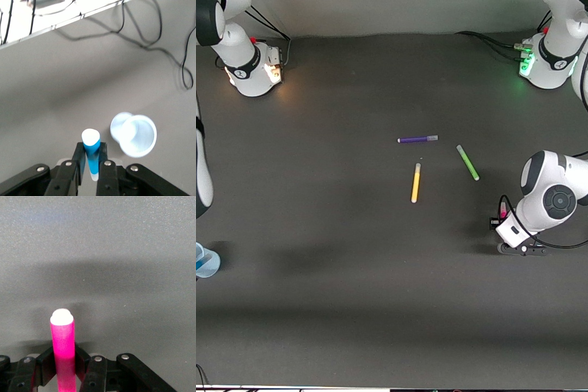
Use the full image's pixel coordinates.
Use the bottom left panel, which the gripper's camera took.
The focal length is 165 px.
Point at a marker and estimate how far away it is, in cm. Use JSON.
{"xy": [63, 351], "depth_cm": 11.3}
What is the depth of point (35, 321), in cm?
13.8
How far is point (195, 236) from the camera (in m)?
0.131
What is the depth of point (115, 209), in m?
0.122
